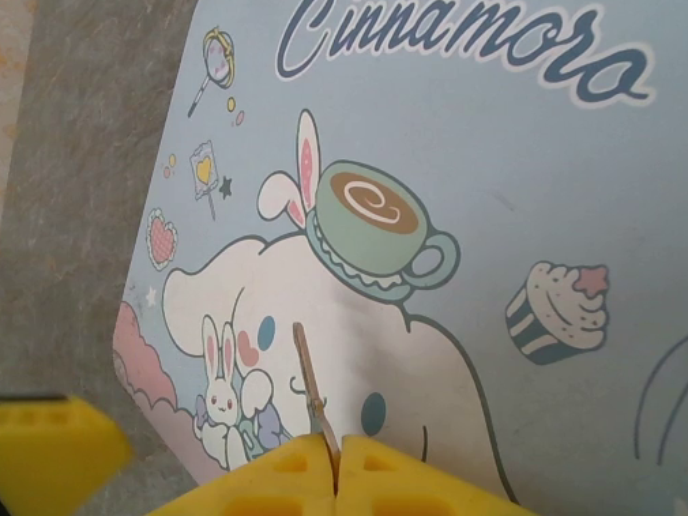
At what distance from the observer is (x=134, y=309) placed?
165 millimetres

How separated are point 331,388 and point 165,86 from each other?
0.918ft

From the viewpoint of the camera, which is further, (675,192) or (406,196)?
(406,196)

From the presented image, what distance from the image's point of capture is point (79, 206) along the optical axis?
40.6 cm

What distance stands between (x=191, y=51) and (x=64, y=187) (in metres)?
0.333

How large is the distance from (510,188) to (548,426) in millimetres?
36

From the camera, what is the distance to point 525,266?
0.079 m

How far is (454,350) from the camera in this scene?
0.086 m

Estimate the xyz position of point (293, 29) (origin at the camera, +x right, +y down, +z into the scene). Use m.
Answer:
(-0.012, -0.052, 0.122)

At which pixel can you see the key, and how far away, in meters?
[309, 391], 0.105 meters

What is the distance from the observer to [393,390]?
94mm

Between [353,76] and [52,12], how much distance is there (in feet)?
1.718

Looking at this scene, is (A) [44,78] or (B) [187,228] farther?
(A) [44,78]

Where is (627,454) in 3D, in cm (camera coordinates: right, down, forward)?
(3.6, 2.5, 6.8)

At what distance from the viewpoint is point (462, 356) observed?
85 millimetres

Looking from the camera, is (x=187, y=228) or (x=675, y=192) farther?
(x=187, y=228)

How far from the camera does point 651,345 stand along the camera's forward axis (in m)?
0.067

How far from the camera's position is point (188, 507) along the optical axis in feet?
0.221
